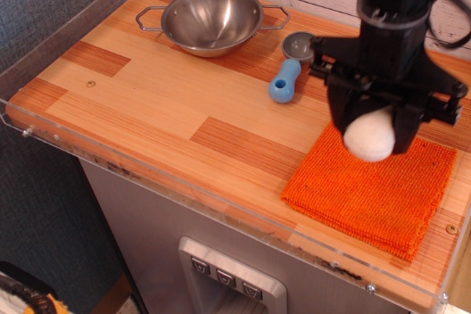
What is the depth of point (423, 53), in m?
0.34
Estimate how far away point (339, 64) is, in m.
0.35
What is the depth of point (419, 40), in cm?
33.6
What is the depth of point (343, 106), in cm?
36.1
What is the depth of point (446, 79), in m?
0.32
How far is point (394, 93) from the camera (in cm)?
34.3
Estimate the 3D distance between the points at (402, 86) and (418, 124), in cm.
2.7
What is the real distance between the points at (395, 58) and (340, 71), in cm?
4.7
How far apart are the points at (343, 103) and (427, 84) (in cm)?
6.0
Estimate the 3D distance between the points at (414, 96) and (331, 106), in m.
0.06
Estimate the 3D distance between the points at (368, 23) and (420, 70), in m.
0.05
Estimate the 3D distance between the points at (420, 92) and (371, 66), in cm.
3.5
